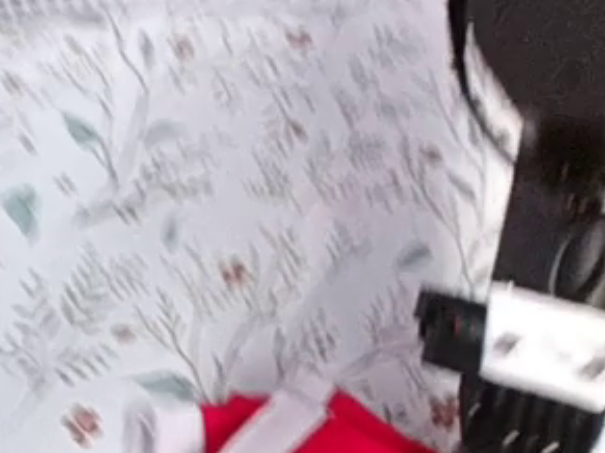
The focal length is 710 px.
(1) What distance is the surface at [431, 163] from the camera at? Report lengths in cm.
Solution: 40.9 cm
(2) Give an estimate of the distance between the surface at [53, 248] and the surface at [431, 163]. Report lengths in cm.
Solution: 21.7 cm
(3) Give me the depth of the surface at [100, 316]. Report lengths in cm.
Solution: 32.2 cm
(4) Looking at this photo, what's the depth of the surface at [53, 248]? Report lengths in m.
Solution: 0.338 m
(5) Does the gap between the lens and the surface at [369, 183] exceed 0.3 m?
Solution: Yes
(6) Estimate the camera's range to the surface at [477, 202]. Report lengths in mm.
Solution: 400 mm
